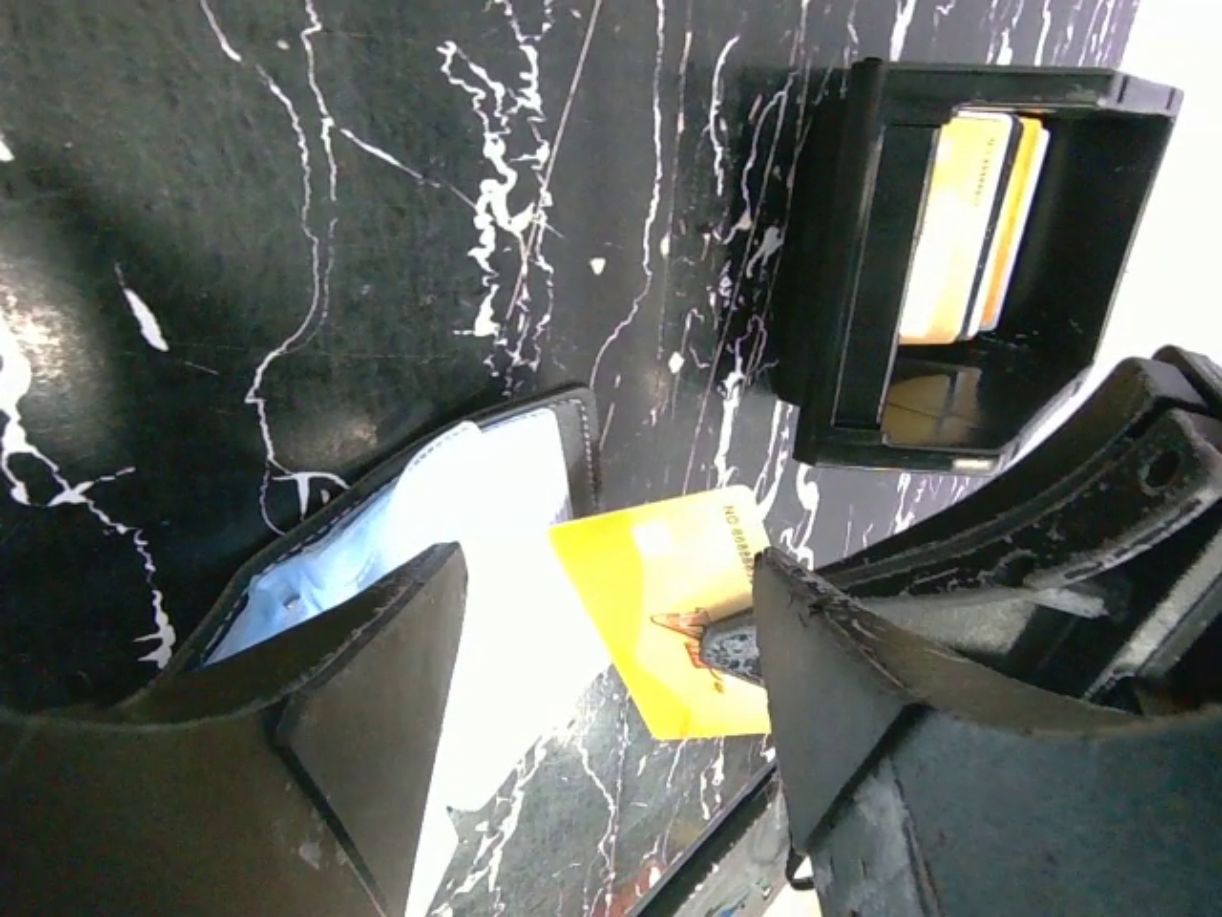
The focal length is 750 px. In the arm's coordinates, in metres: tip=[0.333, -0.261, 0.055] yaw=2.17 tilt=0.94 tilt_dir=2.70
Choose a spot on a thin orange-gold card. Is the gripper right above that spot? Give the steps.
Thin orange-gold card: pixel (659, 572)
Spot straight below the gripper: (488, 506)
Error right in the image ~ 0.033 m
Error up in the image ~ -0.023 m
Image right, in the arm's axes = (cos(yaw), sin(yaw)) = (cos(2.17), sin(2.17)) = (-0.564, 0.826)
Image up, in the arm's axes = (-sin(yaw), cos(yaw)) = (-0.826, -0.564)
Move = error right * image right + error up * image up = 0.033 * (-0.564, 0.826) + (-0.023) * (-0.826, -0.564) = (0.000, 0.040) m
Target = tip + move = (0.333, -0.261) + (0.000, 0.040) = (0.333, -0.221) m
Length of the move = sqrt(0.000**2 + 0.040**2) = 0.040 m
Lined up (within 0.02 m)? 0.040 >= 0.02, so no
